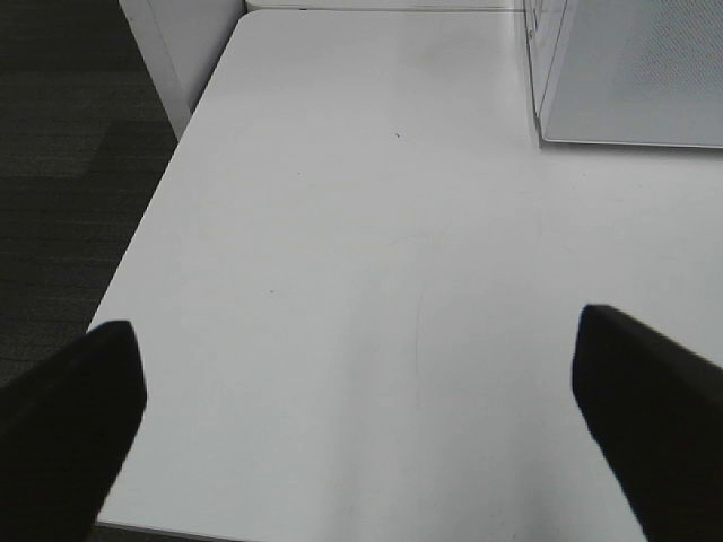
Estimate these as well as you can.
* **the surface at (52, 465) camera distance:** 89 mm.
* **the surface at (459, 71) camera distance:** 595 mm.
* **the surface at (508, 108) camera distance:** 552 mm.
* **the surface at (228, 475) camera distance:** 351 mm.
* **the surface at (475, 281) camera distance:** 429 mm.
